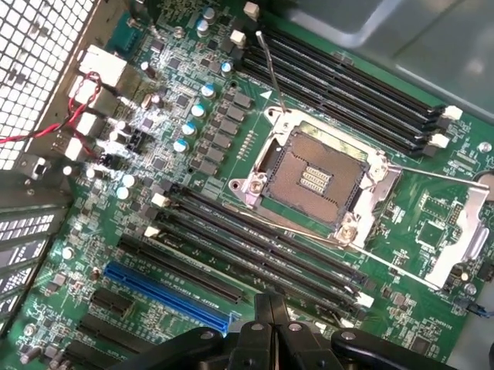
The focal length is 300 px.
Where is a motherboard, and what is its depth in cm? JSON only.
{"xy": [342, 200], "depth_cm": 21.1}
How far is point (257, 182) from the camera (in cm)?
20.4
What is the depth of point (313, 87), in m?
0.207
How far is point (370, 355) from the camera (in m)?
0.088
